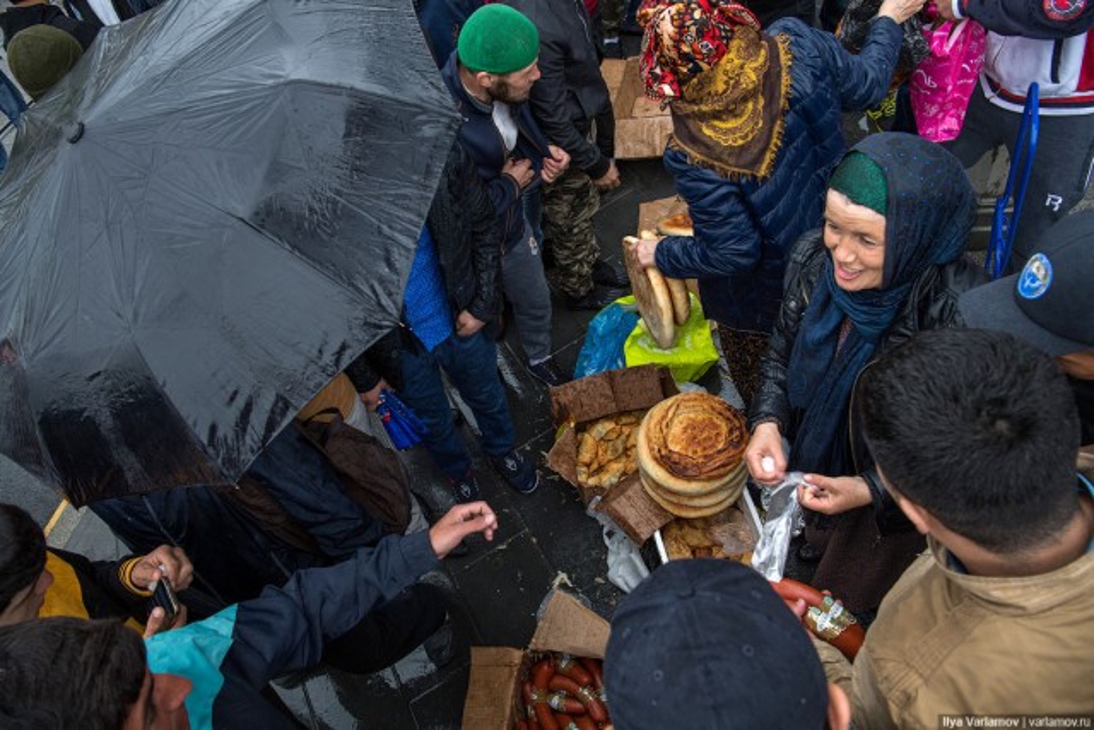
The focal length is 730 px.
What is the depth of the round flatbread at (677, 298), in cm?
363.1
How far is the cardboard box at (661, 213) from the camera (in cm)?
449.6
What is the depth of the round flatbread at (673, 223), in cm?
382.2
